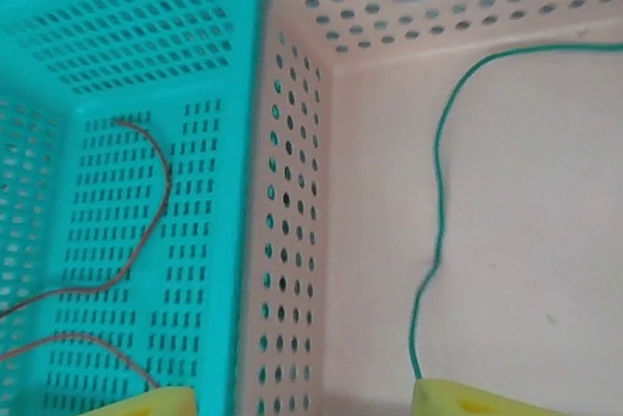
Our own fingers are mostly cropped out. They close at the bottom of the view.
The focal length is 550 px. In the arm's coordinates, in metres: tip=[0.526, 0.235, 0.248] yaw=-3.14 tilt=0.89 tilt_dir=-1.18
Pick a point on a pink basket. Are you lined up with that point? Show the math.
Pink basket: pixel (268, 144)
Where the gripper would land if lowered straight down: (482, 404)
Offset right in the image ≈ -0.078 m
Offset up in the image ≈ 0.125 m
Image right, in the arm's axes = (cos(yaw), sin(yaw)) = (cos(-3.14), sin(-3.14)) = (-1.000, -0.002)
Image up, in the arm's axes = (-sin(yaw), cos(yaw)) = (0.002, -1.000)
Move = offset right × image right + offset up × image up = -0.078 × (-1.000, -0.002) + 0.125 × (0.002, -1.000) = (0.078, -0.125) m
New position = tip + move = (0.526, 0.235) + (0.078, -0.125) = (0.604, 0.110) m
Distance to move = √(0.078² + (-0.125)²) = 0.147 m
Lined up (within 0.02 m)? 0.147 ≥ 0.02, so no
